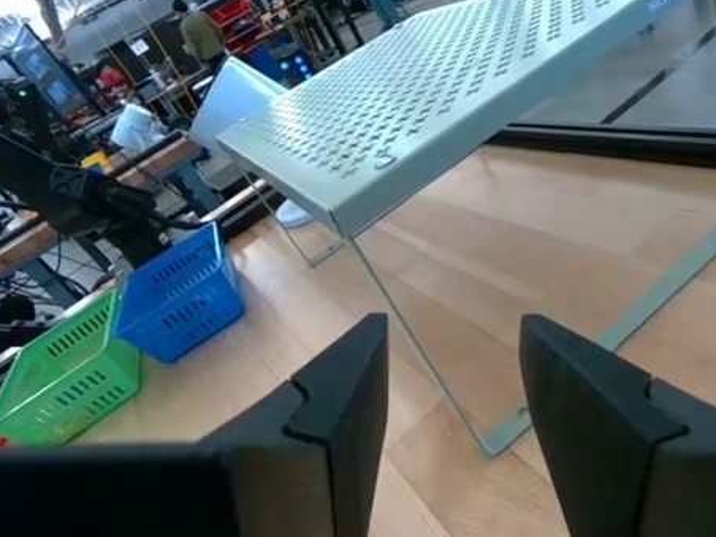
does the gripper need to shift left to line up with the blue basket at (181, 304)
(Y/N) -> Y
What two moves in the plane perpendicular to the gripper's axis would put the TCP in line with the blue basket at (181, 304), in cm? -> To line the gripper up with the blue basket at (181, 304) in its own frame, it should move 22.1cm left and 15.5cm down.
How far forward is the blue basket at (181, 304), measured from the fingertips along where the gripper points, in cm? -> The remaining forward travel before the fingers are even with the blue basket at (181, 304) is 32.1cm.
